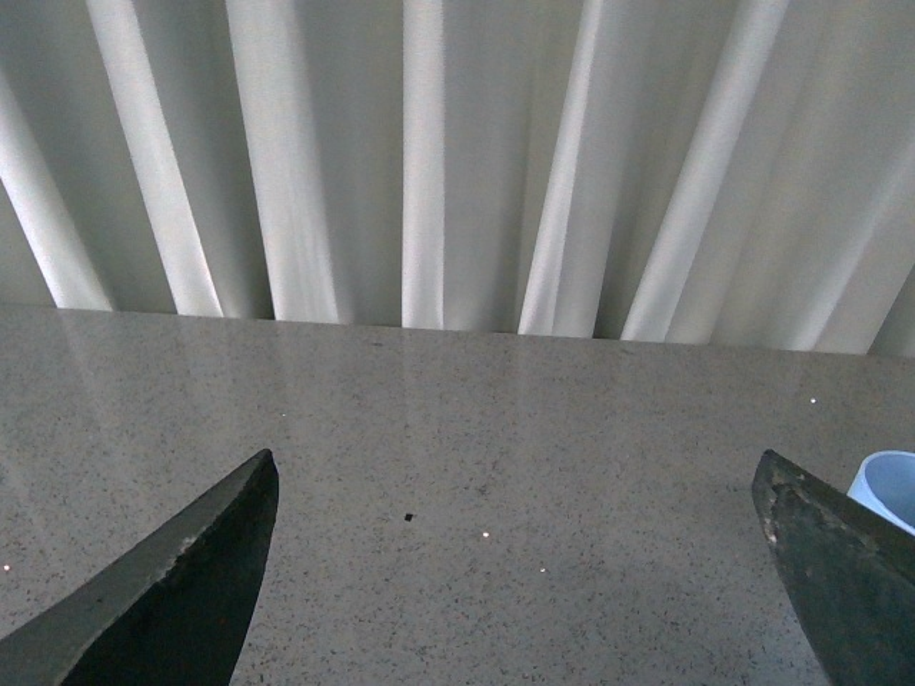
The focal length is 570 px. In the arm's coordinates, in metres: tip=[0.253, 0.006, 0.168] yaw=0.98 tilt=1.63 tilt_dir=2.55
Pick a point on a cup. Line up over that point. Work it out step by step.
Cup: at (884, 479)
Where the gripper would land: below the picture
Offset right in the picture ≈ 0.268 m
Offset up in the picture ≈ 0.202 m
Picture right, in the arm's axes = (cos(yaw), sin(yaw)) = (cos(0.98), sin(0.98)) = (0.557, 0.830)
Picture up, in the arm's axes = (-sin(yaw), cos(yaw)) = (-0.830, 0.557)
Move = offset right × picture right + offset up × picture up = 0.268 × (0.557, 0.830) + 0.202 × (-0.830, 0.557) = (-0.018, 0.335) m
Target = tip + move = (0.253, 0.006) + (-0.018, 0.335) = (0.235, 0.341) m
Length of the move = √((-0.018)² + 0.335²) = 0.335 m
Lined up before moving (within 0.02 m)? 0.335 ≥ 0.02, so no
